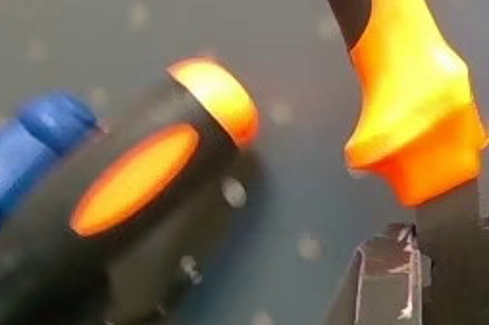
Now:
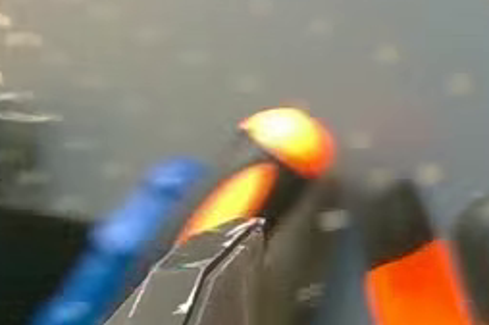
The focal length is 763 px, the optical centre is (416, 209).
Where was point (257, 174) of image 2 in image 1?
[185, 134]
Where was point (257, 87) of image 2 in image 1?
[156, 26]
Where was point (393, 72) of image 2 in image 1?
[333, 48]
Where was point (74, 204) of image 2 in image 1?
out of view
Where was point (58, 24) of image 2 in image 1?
out of view
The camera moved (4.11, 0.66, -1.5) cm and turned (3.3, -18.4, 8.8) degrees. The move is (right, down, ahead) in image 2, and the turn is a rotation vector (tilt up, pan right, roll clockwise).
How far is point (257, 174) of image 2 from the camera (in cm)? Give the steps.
Same point in image 1: (185, 134)
Lens distortion: small
Corrected for the turn = (185, 134) rotated by (-3.3, 18.4, -8.8) degrees = (431, 197)
Parallax in x = 431 − 257 = 174 px
Pixels from centre = 431 − 416 = 15 px
Depth = (focal length × move right − pixels from centre × move ahead) ÷ parallax = (763 × 4.11 − 15 × (-1.5)) ÷ 174 = (3135.93 − (-22.5)) ÷ 174 = 3158.43 ÷ 174 = 18.2 cm
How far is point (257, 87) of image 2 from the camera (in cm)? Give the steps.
Same point in image 1: (156, 26)
Lens distortion: small
Corrected for the turn = (156, 26) rotated by (-3.3, 18.4, -8.8) degrees = (391, 102)
Parallax in x = 391 − 257 = 134 px
Pixels from centre = 391 − 416 = -25 px
Depth = (focal length × move right − pixels from centre × move ahead) ÷ parallax = (763 × 4.11 − (-25) × (-1.5)) ÷ 134 = (3135.93 − 37.5) ÷ 134 = 3098.43 ÷ 134 = 23.1 cm
